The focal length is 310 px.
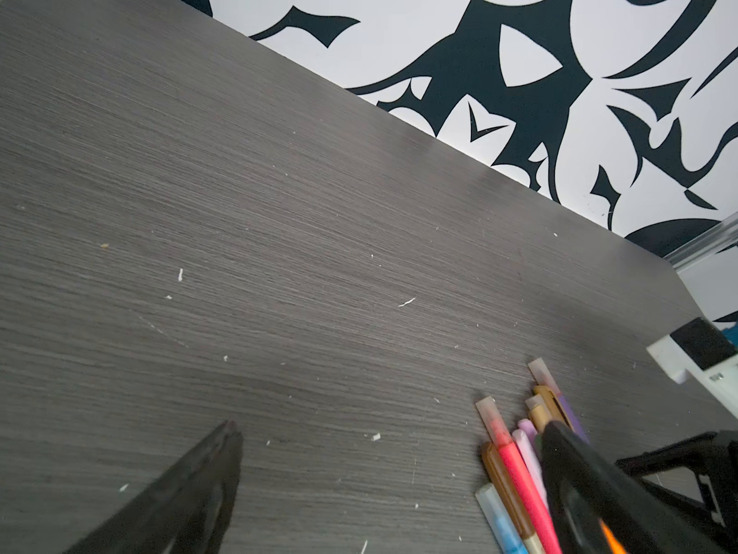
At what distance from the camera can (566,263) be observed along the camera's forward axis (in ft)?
1.544

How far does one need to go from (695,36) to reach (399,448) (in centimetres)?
66.7

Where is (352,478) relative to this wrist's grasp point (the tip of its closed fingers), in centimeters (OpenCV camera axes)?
(-1.5, 7.5, 11.1)

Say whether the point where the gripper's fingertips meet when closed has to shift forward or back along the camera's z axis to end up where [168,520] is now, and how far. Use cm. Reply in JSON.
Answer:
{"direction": "back", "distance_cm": 2.7}

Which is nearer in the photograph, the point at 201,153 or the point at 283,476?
the point at 283,476

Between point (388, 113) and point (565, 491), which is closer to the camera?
point (565, 491)

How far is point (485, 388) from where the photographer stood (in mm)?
283

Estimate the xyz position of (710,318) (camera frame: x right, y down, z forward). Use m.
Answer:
(0.742, 0.085, 0.627)

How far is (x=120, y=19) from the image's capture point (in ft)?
1.185

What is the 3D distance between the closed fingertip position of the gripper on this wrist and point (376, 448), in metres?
0.141

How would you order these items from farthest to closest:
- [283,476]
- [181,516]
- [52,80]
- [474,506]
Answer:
[52,80], [474,506], [283,476], [181,516]

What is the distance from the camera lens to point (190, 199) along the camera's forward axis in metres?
0.272

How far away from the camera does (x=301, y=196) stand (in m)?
0.324

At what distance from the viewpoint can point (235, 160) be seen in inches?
12.38

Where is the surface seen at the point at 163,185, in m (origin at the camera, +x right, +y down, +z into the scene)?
(-0.171, -0.072, 0.268)

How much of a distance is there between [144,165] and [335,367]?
8.95 inches

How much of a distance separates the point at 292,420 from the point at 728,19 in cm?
73.2

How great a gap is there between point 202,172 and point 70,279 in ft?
0.423

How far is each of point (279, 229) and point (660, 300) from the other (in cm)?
67.0

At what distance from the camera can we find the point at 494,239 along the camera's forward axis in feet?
1.396

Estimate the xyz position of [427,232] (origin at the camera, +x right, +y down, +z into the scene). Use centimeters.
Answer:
(7.4, -5.2, 37.5)

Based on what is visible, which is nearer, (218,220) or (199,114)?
(218,220)

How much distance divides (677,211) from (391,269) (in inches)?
28.34

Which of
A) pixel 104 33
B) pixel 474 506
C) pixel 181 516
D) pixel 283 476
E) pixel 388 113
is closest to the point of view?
pixel 181 516

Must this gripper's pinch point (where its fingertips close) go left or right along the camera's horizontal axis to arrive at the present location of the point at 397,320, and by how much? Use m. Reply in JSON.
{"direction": "right", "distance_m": 0.022}

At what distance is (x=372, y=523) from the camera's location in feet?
0.650

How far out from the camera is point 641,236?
0.674m
